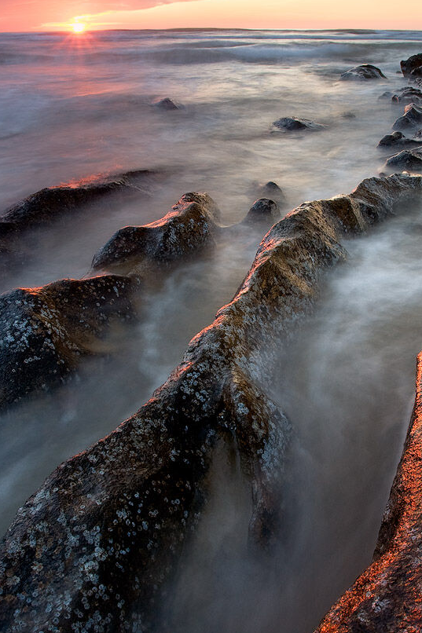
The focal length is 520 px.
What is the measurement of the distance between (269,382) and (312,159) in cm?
789

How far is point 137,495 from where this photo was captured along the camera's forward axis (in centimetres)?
265

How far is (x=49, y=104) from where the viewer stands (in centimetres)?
1793

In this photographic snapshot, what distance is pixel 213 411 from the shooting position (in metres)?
3.06

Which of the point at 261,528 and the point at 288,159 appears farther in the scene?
the point at 288,159

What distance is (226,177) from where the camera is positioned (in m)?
9.59

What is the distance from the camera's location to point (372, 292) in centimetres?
495

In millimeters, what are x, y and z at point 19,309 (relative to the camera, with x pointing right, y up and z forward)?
(-1445, 52, 4072)

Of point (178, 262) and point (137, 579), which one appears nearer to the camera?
point (137, 579)

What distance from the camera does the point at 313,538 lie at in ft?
9.52

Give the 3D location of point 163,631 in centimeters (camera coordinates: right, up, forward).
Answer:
(-22, -151, 249)

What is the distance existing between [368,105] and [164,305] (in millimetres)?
12911

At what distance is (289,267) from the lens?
4680mm

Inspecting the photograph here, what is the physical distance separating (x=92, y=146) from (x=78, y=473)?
11084 mm

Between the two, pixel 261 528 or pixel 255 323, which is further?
pixel 255 323

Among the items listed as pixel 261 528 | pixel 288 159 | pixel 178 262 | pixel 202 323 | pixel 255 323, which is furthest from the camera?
pixel 288 159

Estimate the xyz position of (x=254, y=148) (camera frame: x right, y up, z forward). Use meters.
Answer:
(0.99, 3.76, 11.52)

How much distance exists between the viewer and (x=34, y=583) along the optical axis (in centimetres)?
240

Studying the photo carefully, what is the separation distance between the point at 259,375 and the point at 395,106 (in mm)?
13619

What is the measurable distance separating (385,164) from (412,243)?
345cm

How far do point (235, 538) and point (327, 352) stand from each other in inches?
72.1

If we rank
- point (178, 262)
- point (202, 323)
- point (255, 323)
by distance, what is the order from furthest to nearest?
point (178, 262)
point (202, 323)
point (255, 323)

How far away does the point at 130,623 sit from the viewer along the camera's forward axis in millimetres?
2431
